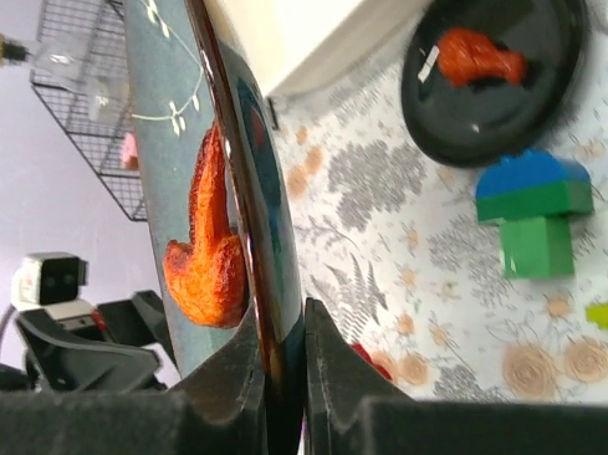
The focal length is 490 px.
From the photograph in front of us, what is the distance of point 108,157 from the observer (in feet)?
2.729

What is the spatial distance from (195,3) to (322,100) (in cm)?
44.9

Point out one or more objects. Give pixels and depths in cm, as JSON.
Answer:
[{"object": "red drumstick", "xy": [495, 59], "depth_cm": 34.5}]

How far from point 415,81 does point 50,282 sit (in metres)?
0.347

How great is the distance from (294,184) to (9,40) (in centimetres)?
34.0

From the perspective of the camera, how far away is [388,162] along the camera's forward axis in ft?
1.495

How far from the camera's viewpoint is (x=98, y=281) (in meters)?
0.800

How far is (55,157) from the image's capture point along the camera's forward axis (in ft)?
2.666

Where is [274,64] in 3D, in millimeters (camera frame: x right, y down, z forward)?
(-33, -182, 551)

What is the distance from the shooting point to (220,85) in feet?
0.318

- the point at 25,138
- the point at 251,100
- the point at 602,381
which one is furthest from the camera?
the point at 25,138

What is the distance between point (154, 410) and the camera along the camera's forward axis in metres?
0.033

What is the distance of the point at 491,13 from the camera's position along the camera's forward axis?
36.3 cm

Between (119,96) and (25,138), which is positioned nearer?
(119,96)

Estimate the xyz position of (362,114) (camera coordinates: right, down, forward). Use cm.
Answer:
(5.7, -11.0, 48.5)

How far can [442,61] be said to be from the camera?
1.220ft

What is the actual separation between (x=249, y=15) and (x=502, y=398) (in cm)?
47.2
